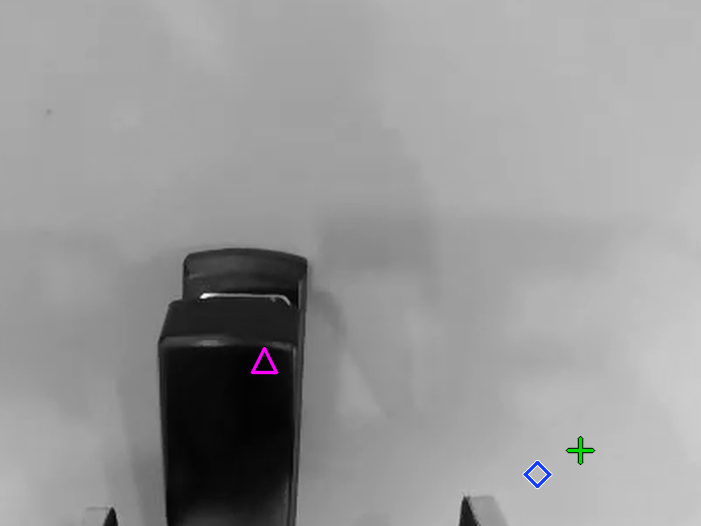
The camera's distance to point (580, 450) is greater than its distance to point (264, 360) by 6.6 cm.
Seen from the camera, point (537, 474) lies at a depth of 17.9 cm.
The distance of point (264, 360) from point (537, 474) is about 10.9 cm.
